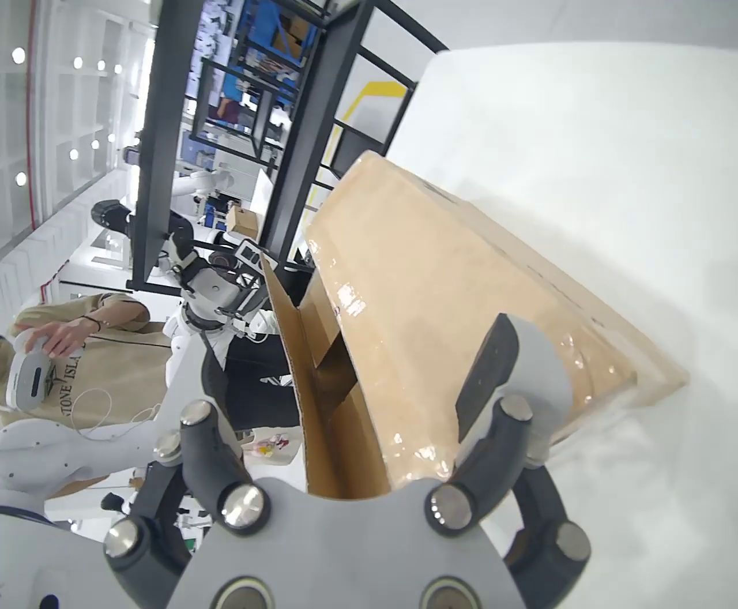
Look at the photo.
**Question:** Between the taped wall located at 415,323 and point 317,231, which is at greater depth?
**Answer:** point 317,231

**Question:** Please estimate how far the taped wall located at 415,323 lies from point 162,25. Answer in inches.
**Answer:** ~27.5 inches

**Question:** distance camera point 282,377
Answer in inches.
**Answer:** ~33.8 inches

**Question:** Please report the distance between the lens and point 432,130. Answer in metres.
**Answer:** ~0.460 metres

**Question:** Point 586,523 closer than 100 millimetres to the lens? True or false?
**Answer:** false

